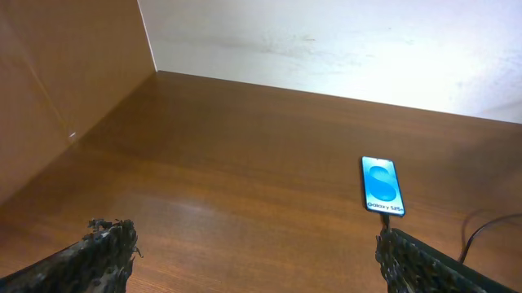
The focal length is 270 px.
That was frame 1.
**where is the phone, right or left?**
right

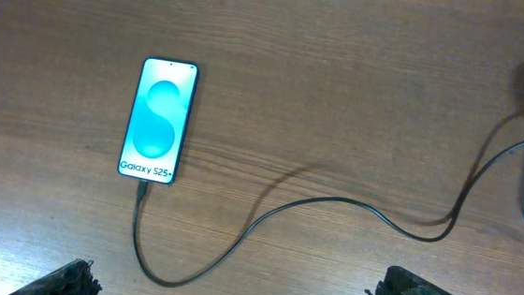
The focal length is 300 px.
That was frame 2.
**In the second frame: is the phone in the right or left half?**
left

